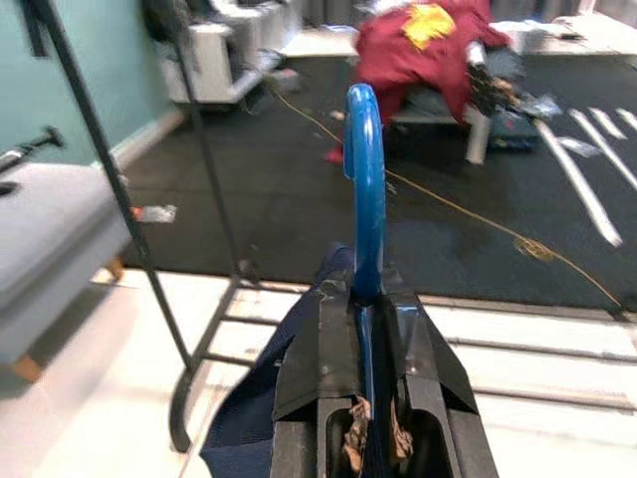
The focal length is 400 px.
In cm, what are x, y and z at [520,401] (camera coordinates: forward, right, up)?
(84.9, 42.6, -35.6)

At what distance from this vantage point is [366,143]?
7.6 cm

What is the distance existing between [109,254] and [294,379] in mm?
1153

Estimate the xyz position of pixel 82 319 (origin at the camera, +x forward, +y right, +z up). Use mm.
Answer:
(1111, -658, -237)

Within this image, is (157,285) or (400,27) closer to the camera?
(157,285)

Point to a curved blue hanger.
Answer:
[363, 189]

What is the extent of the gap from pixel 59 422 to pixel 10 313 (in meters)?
0.27

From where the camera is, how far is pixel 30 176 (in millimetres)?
1033

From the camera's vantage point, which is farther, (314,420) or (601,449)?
(601,449)

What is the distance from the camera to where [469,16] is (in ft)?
4.87

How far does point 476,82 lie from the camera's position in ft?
4.22

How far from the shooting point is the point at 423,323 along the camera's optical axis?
0.08 m

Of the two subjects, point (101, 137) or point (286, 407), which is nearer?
point (286, 407)

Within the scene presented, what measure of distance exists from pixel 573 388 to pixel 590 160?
115.3 centimetres

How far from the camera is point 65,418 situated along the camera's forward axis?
2.910 ft

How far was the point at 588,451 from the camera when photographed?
769 mm

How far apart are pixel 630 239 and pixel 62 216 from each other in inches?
62.23

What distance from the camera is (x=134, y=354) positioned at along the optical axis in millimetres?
1008
